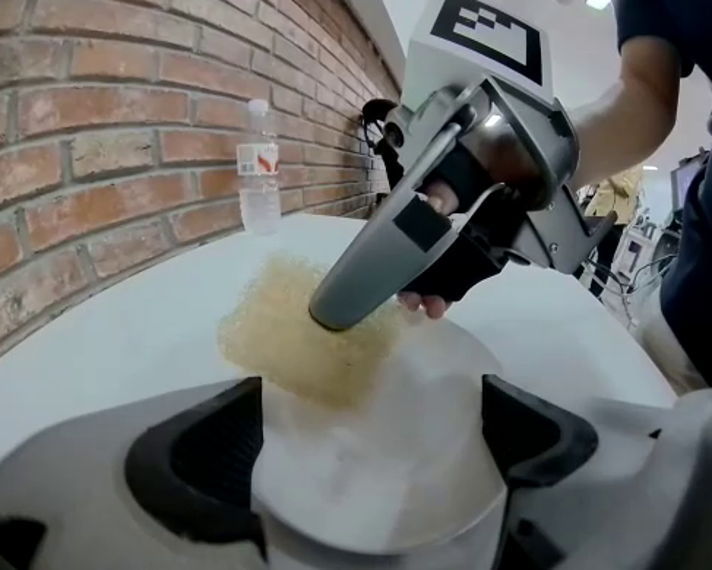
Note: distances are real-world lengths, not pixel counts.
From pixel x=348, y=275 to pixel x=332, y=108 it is twenty-eight inches.
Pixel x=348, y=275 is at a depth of four inches.
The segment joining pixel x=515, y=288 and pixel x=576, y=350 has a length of four inches.
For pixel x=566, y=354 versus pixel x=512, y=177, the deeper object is pixel x=566, y=354.
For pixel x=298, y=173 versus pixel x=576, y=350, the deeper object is pixel x=298, y=173.
